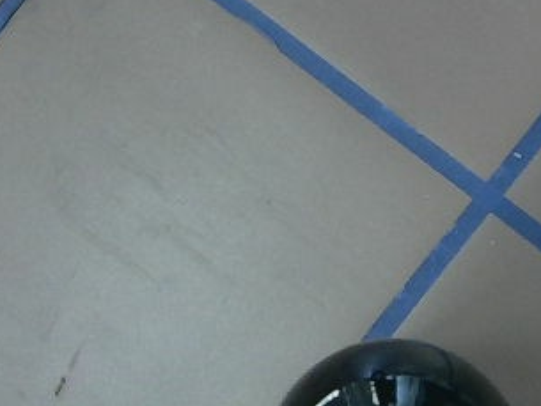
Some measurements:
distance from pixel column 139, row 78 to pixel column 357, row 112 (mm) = 107
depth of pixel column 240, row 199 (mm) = 391
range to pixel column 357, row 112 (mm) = 385
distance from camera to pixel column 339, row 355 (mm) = 208
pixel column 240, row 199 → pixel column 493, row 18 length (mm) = 146
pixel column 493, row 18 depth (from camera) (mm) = 377
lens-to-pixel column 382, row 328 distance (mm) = 376
